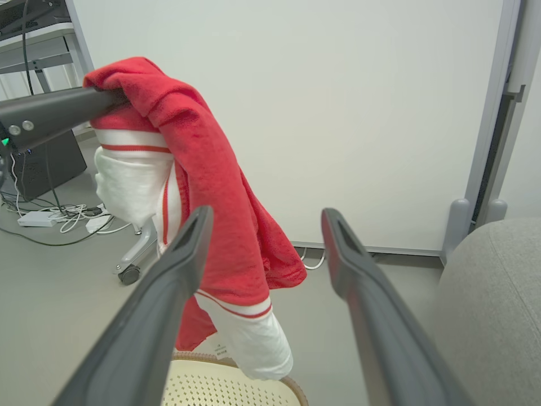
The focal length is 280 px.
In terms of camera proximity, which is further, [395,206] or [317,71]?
[395,206]

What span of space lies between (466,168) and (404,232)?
0.220m

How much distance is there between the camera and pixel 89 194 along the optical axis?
5.227 feet

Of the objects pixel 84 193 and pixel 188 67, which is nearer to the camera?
pixel 188 67

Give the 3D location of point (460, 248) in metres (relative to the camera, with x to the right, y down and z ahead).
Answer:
(0.316, 0.076, 0.452)

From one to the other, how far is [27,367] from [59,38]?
0.958m

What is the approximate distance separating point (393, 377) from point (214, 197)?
12.9 centimetres

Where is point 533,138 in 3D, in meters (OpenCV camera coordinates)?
(0.555, -0.136, 0.558)

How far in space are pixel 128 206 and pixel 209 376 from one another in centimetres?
43.0

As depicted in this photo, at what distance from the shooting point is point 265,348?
0.224 metres

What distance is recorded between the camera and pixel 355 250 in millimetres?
83

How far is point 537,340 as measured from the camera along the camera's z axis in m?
0.252

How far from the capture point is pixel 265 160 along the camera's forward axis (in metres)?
0.743

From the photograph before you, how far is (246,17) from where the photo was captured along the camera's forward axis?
0.586 m

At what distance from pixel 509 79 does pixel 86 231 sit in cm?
150.0

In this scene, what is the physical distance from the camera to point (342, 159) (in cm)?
68.8

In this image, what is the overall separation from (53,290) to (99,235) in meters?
0.318

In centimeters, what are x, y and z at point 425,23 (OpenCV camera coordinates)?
(29.8, -34.7, 51.5)

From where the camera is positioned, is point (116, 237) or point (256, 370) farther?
point (116, 237)

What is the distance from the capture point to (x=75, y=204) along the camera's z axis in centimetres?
148.7

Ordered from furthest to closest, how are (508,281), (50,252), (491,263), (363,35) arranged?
(50,252)
(363,35)
(491,263)
(508,281)

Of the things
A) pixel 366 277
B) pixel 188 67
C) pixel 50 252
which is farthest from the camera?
pixel 50 252

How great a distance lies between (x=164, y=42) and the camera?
65.5 cm
